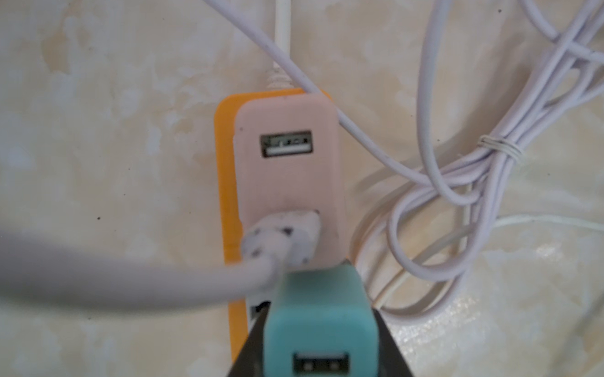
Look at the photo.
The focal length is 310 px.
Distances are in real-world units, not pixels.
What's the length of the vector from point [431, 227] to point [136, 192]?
Estimated: 14.4 centimetres.

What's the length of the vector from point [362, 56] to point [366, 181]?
Estimated: 5.6 centimetres.

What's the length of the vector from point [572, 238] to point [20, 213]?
Estimated: 26.8 centimetres.

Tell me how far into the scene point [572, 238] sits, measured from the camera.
14.0 centimetres, roughly.

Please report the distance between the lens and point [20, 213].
Point [20, 213] sits about 16.1 centimetres away.

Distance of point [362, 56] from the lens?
14.0 centimetres.

